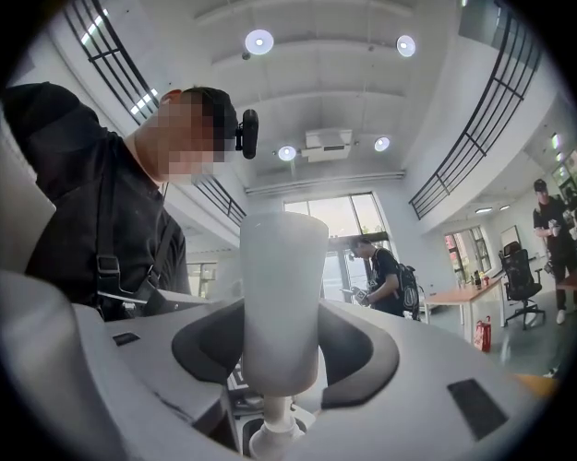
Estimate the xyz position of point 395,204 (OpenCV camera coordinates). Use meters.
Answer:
(5.224, -1.258, 5.768)

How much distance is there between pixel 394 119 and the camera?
4284 mm

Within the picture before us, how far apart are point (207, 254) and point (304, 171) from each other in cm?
613.6

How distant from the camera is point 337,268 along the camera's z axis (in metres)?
5.548

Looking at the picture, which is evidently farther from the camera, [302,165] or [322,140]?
[302,165]

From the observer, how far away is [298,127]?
16.615 feet

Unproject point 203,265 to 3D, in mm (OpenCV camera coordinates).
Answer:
(-4192, 1780, 6128)

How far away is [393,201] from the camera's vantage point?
5.830 m

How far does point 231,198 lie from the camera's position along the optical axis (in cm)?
479.6

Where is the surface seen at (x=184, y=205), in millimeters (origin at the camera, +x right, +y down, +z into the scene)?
(-2034, -490, 2300)

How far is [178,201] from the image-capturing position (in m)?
2.156

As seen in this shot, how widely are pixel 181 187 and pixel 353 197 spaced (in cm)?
701.0

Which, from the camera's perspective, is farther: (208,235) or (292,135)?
(292,135)

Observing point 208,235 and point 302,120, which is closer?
point 208,235

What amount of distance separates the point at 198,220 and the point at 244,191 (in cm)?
415.7

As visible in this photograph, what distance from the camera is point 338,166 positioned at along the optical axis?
21.061 ft

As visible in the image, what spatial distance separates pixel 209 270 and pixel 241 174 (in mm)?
4792

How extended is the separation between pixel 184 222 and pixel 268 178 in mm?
5143

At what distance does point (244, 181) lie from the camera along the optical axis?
20.337ft

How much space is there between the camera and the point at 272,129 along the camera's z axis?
506.5 cm

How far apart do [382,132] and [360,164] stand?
1.933 meters
